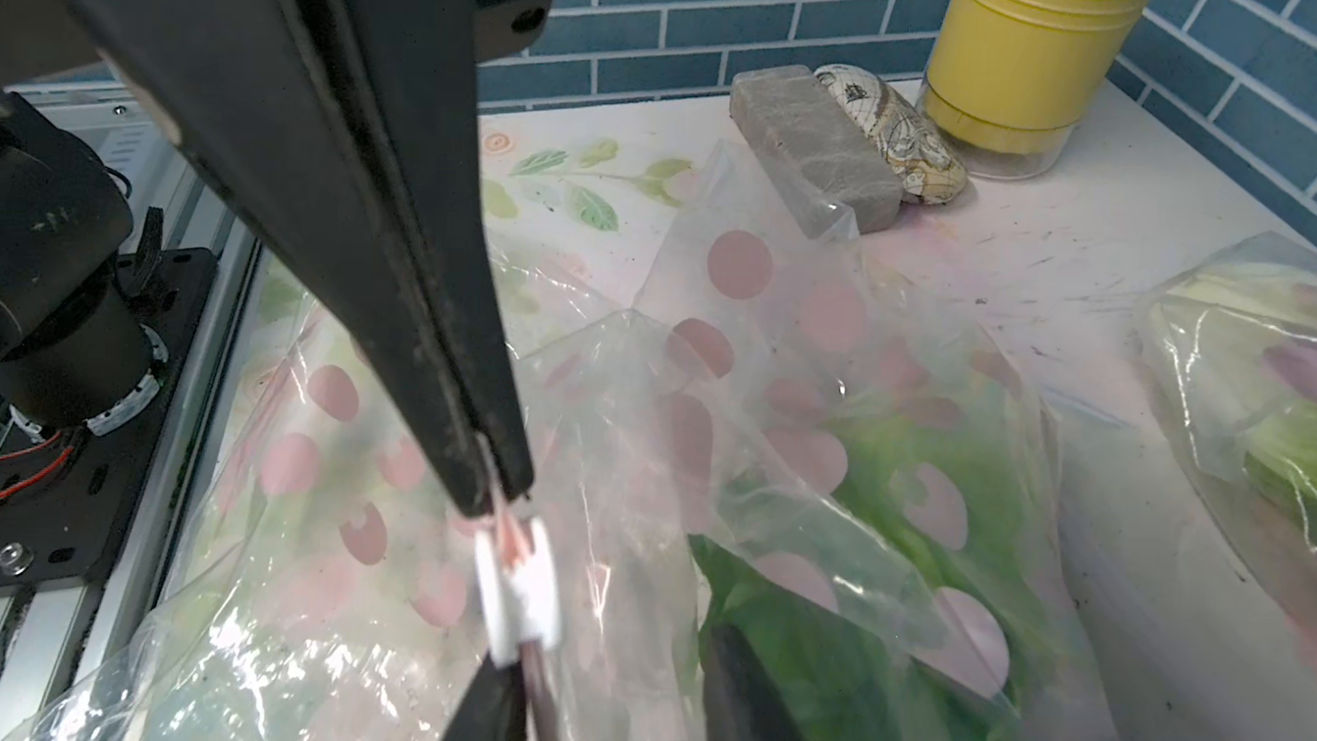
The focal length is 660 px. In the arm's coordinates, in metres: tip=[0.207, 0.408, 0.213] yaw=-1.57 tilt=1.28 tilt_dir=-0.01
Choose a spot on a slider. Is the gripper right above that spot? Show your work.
Slider: at (519, 591)
Spot straight below the gripper: below the image
Gap right in the image ≈ -0.013 m
Gap up in the image ≈ 0.004 m
Image right, in the arm's axes = (cos(yaw), sin(yaw)) = (cos(-1.57), sin(-1.57)) = (0.001, -1.000)
Image up, in the arm's axes = (-sin(yaw), cos(yaw)) = (1.000, 0.001)
Move = gap right * image right + gap up * image up = -0.013 * (0.001, -1.000) + 0.004 * (1.000, 0.001) = (0.004, 0.013) m
Goal = tip + move = (0.207, 0.408) + (0.004, 0.013) = (0.211, 0.421) m
Length of the move = sqrt(0.004^2 + 0.013^2) = 0.014 m
Lined up (within 0.02 m)? 0.014 < 0.02, so yes
